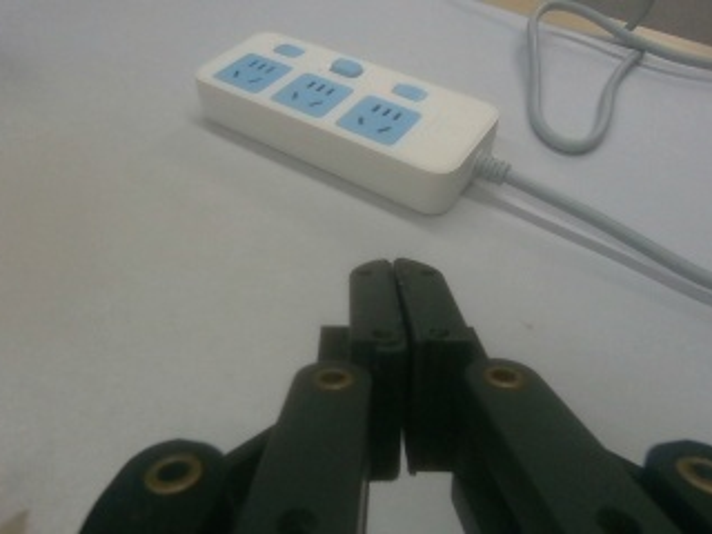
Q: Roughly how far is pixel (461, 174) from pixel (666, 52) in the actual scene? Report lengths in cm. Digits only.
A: 23.3
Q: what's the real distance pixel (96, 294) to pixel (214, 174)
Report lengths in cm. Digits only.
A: 9.0
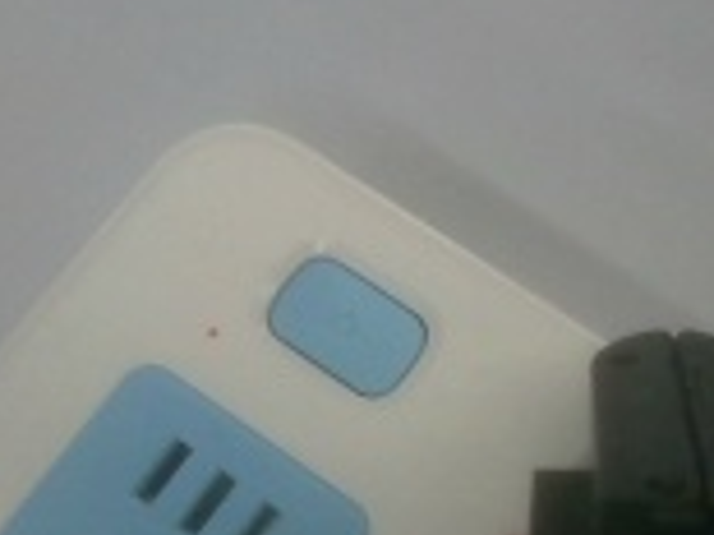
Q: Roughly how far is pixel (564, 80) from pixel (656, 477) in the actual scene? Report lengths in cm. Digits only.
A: 9.3
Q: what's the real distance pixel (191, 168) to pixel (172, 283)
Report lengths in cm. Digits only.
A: 1.5
